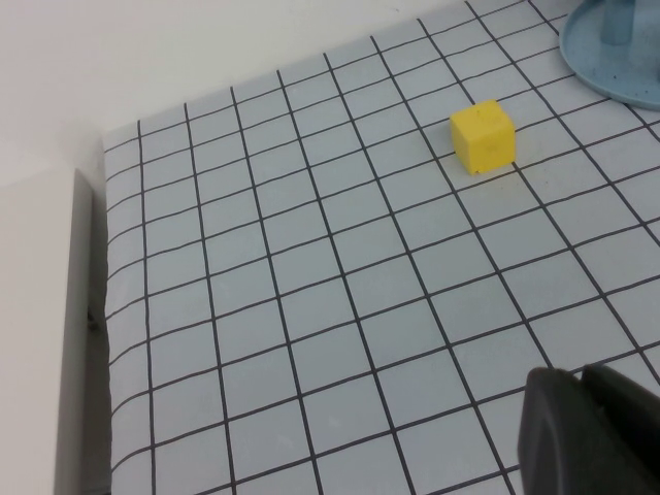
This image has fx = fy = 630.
Q1. Of the two, the spot at x=285, y=242 and the spot at x=439, y=45, which one is farther back?
A1. spot at x=439, y=45

Q2. From the camera's point of view, which is nearer: the spot at x=547, y=95 or the spot at x=136, y=157?
A2. spot at x=547, y=95

Q3. Work out how far the spot at x=599, y=224 is from the spot at x=547, y=95. [centimeters] Digits only.
A3. 14.7

Q4. which is nearer, the spot at x=94, y=179 or the spot at x=599, y=224
A4. spot at x=599, y=224

Q5. How far off is the spot at x=103, y=277 from whoever took this picture, in centimeters? Digits only.
A5. 64.1

Q6. Calculate the distance from the spot at x=94, y=179 to the spot at x=285, y=242. [centimeters] Digits only.
A6. 31.3

